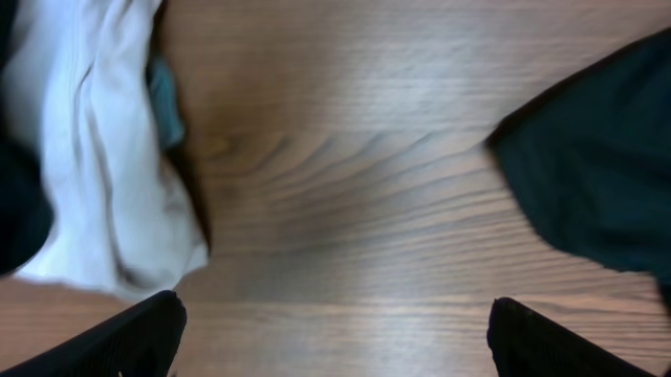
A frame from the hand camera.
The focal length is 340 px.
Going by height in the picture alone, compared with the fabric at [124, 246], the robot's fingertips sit lower.
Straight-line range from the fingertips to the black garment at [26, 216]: 6.9 inches.
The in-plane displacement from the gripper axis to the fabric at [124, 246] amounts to 5.0 inches to the left and 1.9 inches down.
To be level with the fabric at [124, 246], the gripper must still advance 3.7 inches.
